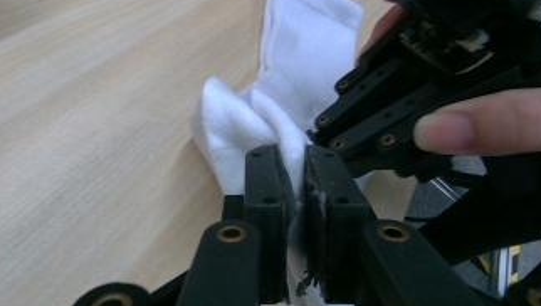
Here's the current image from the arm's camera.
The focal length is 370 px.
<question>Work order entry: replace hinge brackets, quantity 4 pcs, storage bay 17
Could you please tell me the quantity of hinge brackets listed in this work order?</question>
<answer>4 pcs</answer>
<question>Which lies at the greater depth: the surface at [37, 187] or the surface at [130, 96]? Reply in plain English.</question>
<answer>The more distant is the surface at [130, 96].</answer>
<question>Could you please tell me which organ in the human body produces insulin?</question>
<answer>The pancreas</answer>
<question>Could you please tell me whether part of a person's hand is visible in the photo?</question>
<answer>Yes, some of a person's fingers can be seen on the right side.</answer>
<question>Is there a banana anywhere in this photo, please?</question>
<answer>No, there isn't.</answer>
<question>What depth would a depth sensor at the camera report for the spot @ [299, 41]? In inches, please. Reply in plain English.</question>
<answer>Roughly 10.2 in from the viewpoint.</answer>
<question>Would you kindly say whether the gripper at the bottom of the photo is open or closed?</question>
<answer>The gripper is closed, with its jaws pinching some fabric.</answer>
